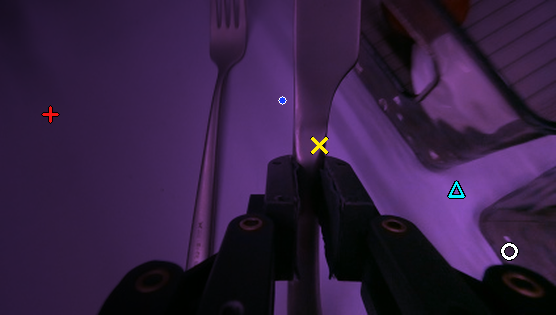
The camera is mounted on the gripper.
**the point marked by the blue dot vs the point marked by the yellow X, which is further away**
Farther: the point marked by the blue dot

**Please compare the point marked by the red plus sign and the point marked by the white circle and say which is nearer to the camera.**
The point marked by the white circle is the nearer one.

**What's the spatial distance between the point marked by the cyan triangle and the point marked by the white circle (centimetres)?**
Roughly 3.4cm.

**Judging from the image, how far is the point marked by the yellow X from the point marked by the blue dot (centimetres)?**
7.9cm or so.

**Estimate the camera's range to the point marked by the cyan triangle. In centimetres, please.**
I'd estimate 14.7cm.

